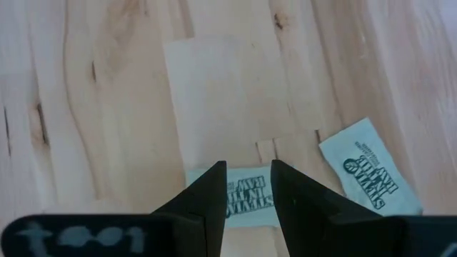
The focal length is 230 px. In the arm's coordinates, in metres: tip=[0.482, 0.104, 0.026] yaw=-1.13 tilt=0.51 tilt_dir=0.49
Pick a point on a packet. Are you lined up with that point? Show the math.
Packet: pixel (248, 198)
Where the gripper would land: (249, 170)
Offset right in the image ≈ -0.001 m
Offset up in the image ≈ -0.015 m
Image right, in the arm's axes = (cos(yaw), sin(yaw)) = (cos(-1.13), sin(-1.13)) = (0.427, -0.904)
Image up, in the arm's axes = (-sin(yaw), cos(yaw)) = (0.904, 0.427)
Move = offset right × image right + offset up × image up = -0.001 × (0.427, -0.904) + (-0.015) × (0.904, 0.427) = (-0.014, -0.006) m
Goal = tip + move = (0.482, 0.104) + (-0.014, -0.006) = (0.468, 0.098) m
Length of the move = √((-0.014)² + (-0.006)²) = 0.015 m
Lined up (within 0.02 m)? 0.015 < 0.02, so yes
